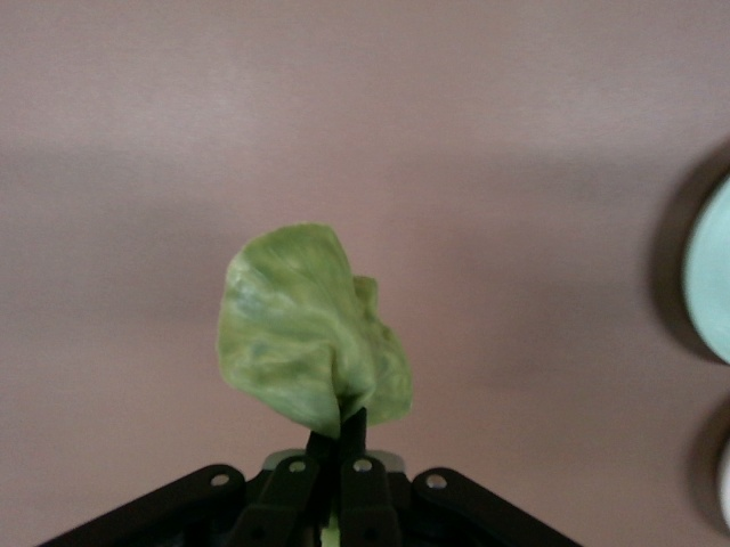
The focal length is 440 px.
Where in the image can you see the lettuce? (310, 331)
Give me the range from the camera to the surface at (87, 39). Give it in inches. Digits only. 11.9
Which is farther out, the surface at (310, 340) or the surface at (138, 356)? surface at (138, 356)
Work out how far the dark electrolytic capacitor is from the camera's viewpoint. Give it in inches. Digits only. not visible
